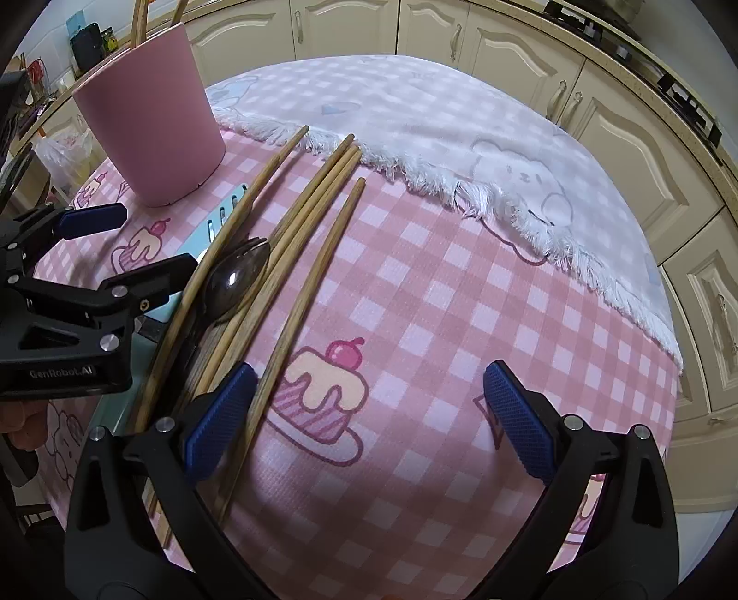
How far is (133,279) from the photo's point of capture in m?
0.085

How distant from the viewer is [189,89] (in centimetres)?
11.3

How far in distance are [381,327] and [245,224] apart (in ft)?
0.307

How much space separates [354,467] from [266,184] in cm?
14.8

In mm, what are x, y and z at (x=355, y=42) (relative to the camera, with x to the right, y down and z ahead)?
(-65, -968, 832)

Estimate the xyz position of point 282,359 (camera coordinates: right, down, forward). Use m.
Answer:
(-0.038, 0.032, 0.113)

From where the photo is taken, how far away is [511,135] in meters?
0.188

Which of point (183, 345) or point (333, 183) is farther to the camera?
point (333, 183)

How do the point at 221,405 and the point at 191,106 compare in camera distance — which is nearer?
the point at 221,405

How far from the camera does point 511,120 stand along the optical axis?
0.200 m

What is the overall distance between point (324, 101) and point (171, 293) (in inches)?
7.39

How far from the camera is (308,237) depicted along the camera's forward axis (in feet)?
0.462

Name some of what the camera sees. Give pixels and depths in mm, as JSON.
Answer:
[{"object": "spoon", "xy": [238, 282], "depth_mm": 120}, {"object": "white fringed cloth", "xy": [461, 139], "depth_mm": 179}]

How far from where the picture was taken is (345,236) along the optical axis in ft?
0.469

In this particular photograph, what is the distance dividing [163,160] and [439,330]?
0.185 meters

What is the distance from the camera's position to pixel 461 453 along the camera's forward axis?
0.099 metres

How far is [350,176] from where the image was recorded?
162 mm

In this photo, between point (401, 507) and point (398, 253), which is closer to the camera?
point (401, 507)
